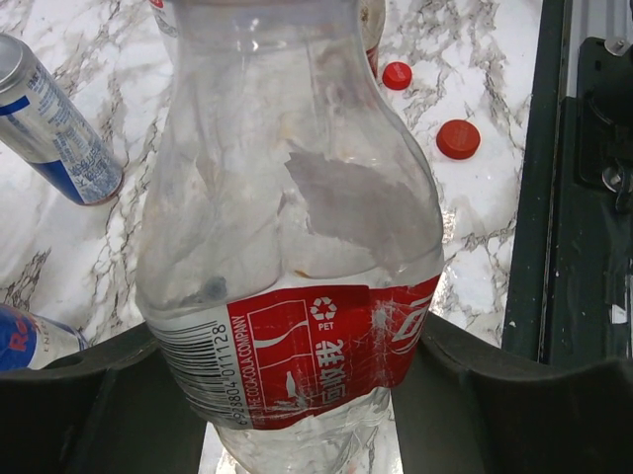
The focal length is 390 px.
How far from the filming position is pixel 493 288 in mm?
321

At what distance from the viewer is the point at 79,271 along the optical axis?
0.317m

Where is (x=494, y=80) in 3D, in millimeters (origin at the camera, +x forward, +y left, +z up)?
(412, -188, 173)

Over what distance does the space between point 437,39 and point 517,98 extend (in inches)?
4.39

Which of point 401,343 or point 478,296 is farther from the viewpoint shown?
point 478,296

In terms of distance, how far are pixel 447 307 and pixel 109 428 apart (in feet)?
0.934

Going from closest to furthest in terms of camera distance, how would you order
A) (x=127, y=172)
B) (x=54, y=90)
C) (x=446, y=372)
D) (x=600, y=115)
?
(x=446, y=372) → (x=54, y=90) → (x=127, y=172) → (x=600, y=115)

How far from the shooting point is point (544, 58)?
16.91 inches

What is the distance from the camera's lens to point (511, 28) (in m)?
0.445

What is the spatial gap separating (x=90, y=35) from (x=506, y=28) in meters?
0.471

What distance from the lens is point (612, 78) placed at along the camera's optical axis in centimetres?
38.7

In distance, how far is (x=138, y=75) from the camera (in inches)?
15.78

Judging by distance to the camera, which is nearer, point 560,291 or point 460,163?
point 560,291

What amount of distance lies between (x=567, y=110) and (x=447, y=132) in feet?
0.468

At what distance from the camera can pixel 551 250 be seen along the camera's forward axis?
34.2cm

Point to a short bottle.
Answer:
(287, 227)

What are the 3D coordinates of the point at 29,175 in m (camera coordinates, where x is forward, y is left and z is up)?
(0.351, 0.266, 0.061)

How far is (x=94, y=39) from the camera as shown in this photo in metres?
0.420
